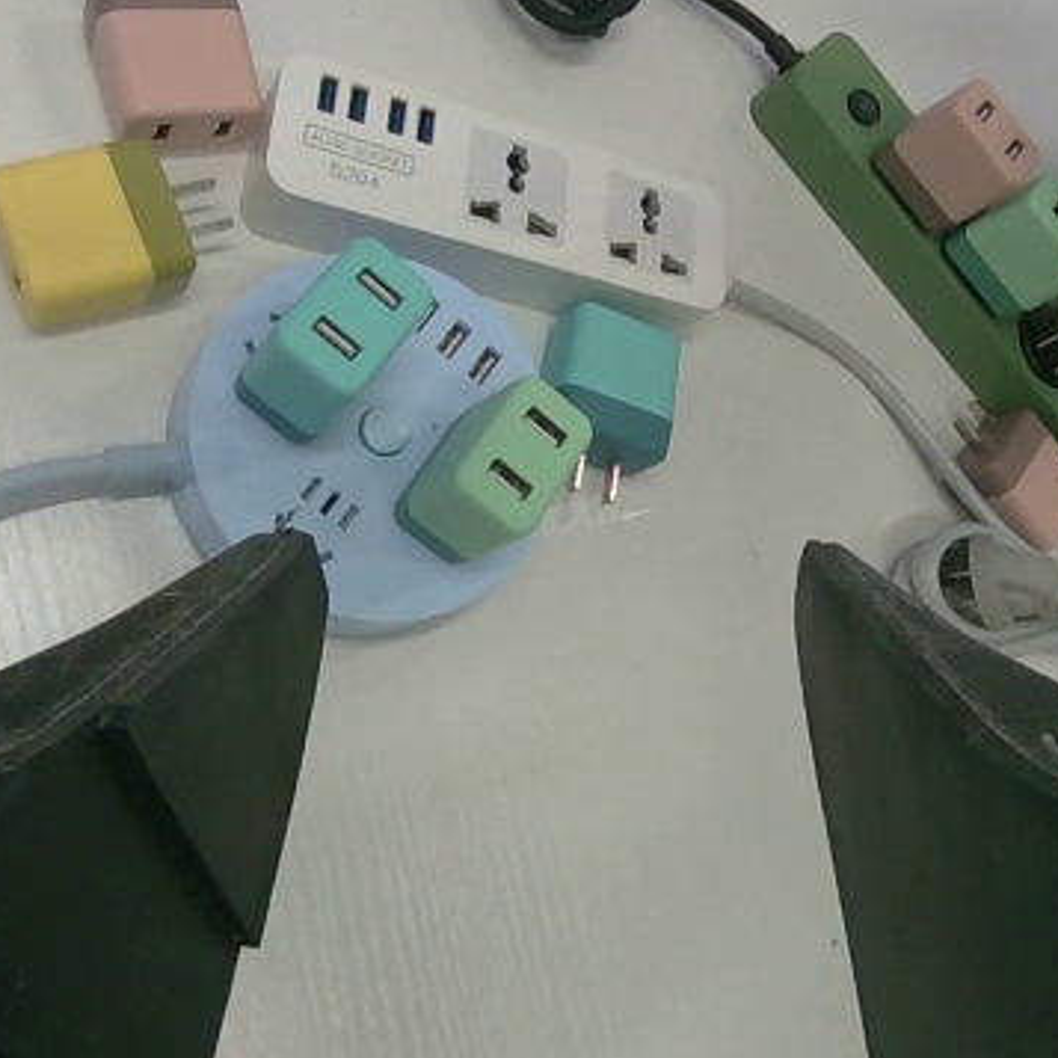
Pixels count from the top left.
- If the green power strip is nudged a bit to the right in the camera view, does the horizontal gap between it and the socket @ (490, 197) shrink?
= no
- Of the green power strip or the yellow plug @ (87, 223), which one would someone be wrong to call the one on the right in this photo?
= the yellow plug
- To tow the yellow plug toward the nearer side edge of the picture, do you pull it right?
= no
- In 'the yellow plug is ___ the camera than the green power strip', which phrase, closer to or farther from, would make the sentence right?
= closer to
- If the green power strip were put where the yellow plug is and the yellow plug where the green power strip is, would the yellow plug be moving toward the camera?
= no
